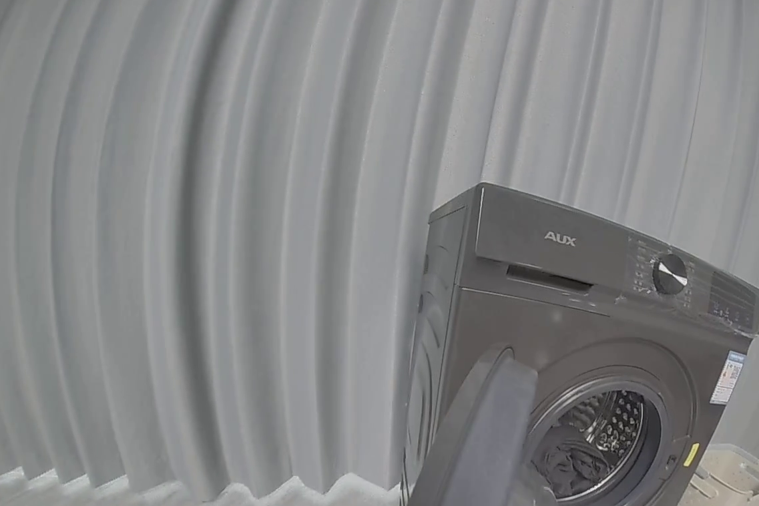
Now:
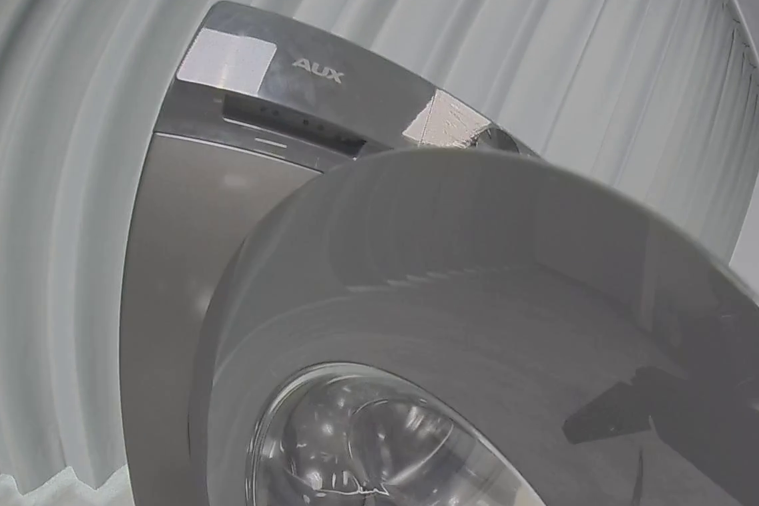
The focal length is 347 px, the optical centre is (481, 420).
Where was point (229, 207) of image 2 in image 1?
[515, 335]
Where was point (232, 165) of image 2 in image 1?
[516, 309]
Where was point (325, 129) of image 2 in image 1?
[569, 281]
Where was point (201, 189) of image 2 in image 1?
[498, 326]
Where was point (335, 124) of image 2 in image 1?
[576, 278]
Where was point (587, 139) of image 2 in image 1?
[716, 171]
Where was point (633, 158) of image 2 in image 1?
out of view
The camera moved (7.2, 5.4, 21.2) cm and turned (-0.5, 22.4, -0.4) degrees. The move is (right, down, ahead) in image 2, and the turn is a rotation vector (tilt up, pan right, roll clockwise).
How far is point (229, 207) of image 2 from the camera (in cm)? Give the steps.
Match in image 1: (515, 335)
Lens distortion: too large to triangulate
Depth by eye ≈ 20.9 cm
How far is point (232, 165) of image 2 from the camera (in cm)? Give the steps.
Match in image 1: (516, 309)
Lens distortion: too large to triangulate
Depth by eye ≈ 19.3 cm
